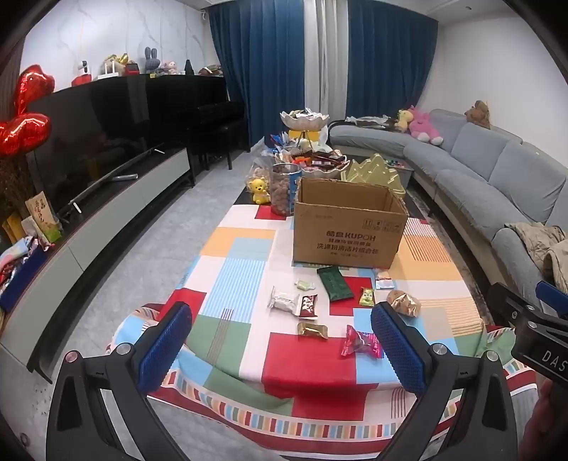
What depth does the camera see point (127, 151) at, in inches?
51.8 in
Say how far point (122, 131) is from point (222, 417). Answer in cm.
186.7 cm
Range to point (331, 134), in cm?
201.0 cm
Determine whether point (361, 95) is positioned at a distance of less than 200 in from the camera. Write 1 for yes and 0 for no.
1
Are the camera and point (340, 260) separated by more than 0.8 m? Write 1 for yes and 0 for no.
0
